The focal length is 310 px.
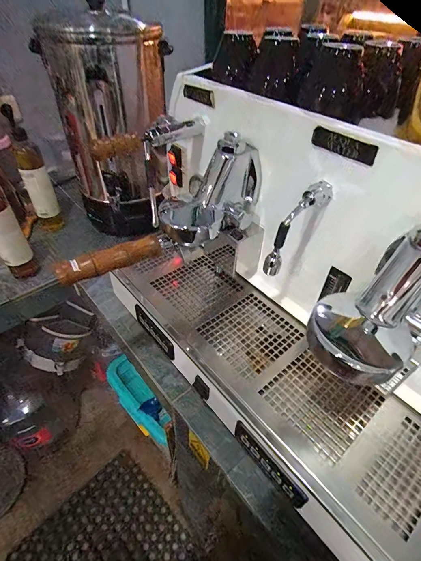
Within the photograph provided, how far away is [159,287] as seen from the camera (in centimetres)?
57.8

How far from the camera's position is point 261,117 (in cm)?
40.0

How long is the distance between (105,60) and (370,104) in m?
0.58

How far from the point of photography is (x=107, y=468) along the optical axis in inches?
52.32

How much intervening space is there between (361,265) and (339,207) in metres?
0.08

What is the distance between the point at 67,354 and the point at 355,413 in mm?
1149

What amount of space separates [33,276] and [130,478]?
0.98 meters

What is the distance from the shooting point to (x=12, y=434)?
3.819ft

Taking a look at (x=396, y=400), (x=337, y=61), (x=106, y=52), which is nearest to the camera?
(x=337, y=61)

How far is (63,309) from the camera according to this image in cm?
119.8

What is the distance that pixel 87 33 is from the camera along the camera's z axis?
23.86 inches

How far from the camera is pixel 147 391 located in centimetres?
124.7

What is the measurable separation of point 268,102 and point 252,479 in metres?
0.55

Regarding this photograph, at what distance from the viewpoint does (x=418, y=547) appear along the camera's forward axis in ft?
1.00

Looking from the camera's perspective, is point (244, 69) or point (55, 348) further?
point (55, 348)

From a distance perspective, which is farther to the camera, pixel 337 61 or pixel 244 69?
pixel 244 69

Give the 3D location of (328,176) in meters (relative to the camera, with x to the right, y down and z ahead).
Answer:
(0.141, -0.124, 0.366)

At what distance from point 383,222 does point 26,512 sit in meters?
1.64

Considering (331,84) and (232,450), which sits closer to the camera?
(331,84)

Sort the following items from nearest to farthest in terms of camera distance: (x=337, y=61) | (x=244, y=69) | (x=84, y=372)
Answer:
(x=337, y=61) → (x=244, y=69) → (x=84, y=372)

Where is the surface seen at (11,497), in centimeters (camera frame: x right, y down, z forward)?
(-80.1, 87.6, 123.6)

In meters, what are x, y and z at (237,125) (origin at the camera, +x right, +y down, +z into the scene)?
(0.038, -0.220, 0.438)

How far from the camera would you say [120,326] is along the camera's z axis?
699 millimetres
